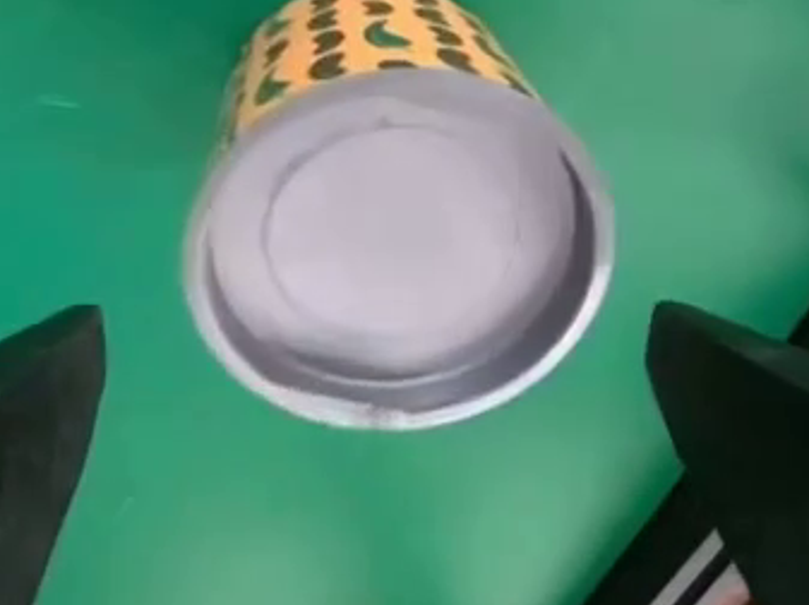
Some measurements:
> In the wrist cam, what up/down offset separates the end effector's pointing axis from the can, in cm? Roughly is fine. Format: JSON Use signs: + is down.
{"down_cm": -1}
